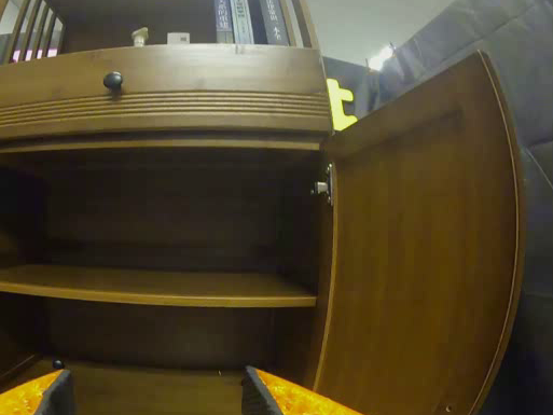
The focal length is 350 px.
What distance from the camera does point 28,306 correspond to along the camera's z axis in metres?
0.556

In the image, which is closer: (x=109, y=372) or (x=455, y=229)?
(x=455, y=229)

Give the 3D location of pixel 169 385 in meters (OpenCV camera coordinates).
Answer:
(-0.206, 0.443, 0.642)

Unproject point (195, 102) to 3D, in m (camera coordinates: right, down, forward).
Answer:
(-0.093, -0.149, 0.408)

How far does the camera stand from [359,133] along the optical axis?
357 mm

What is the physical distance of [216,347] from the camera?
76.7 centimetres

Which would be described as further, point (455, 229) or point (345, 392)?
point (345, 392)

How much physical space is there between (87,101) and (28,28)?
0.449m

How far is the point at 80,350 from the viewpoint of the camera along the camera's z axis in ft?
2.209

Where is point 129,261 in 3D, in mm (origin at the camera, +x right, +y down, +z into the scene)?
(-322, 137, 713)

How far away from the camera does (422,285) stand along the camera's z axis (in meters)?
0.255

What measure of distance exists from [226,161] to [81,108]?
237 mm

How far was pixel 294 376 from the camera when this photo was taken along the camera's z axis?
504 mm

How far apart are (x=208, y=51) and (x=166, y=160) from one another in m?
0.204

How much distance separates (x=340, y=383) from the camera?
35.2 cm

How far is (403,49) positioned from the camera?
48.62 inches

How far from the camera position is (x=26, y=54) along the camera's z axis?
0.538m

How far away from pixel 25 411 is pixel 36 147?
0.403m

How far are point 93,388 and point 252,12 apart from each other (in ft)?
3.160

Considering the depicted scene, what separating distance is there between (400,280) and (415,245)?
0.040 metres

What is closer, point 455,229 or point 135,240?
point 455,229

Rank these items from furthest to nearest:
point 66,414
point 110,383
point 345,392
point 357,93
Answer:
point 357,93 → point 110,383 → point 345,392 → point 66,414

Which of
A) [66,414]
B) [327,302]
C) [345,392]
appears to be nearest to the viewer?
[66,414]
